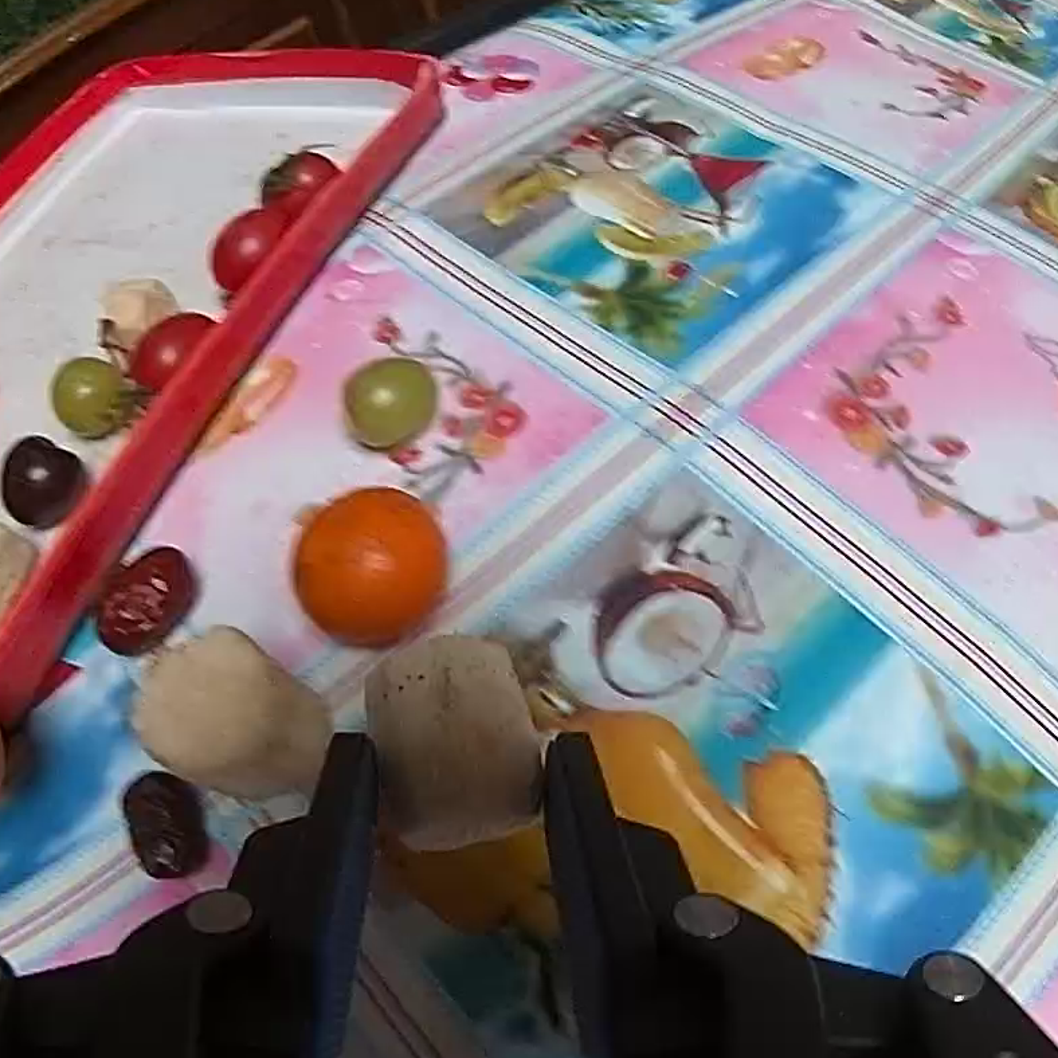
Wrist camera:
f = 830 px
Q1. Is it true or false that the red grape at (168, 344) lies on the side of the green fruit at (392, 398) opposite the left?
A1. False.

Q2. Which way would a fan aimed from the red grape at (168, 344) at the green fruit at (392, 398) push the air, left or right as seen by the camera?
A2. Right.

